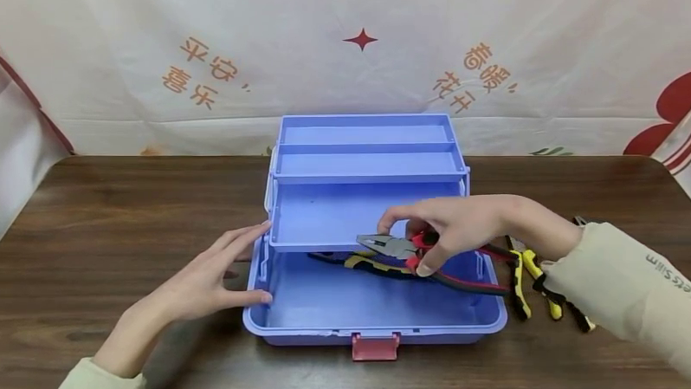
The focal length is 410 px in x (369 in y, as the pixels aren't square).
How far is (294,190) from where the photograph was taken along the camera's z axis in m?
0.540

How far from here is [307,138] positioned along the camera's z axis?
0.550 m

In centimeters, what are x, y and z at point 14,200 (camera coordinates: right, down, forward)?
(-49.2, 1.0, 61.1)

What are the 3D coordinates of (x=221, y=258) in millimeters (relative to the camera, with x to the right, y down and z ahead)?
(-129, 73, 434)

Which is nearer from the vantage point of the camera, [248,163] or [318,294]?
[318,294]

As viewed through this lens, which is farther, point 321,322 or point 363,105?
point 363,105

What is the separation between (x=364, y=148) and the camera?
54.2 cm

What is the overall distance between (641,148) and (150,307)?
2.501ft

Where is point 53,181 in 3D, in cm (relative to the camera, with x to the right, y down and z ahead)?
(-46.5, -2.4, 65.2)

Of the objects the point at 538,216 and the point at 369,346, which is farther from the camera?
the point at 369,346

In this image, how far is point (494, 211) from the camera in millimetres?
343

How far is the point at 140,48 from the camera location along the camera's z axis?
0.512m

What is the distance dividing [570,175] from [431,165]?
33.2cm

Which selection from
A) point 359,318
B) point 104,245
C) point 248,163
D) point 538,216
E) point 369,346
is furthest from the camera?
point 248,163

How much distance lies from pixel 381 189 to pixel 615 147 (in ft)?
1.421

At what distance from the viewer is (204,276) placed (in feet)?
1.343

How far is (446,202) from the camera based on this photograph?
379 millimetres

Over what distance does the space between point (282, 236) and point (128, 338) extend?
0.620ft

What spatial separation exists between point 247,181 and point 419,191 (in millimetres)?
287

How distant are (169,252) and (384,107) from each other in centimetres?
38.0

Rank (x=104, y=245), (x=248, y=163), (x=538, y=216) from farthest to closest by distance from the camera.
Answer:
(x=248, y=163)
(x=104, y=245)
(x=538, y=216)

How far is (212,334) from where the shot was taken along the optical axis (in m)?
0.494

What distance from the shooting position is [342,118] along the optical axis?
1.869ft
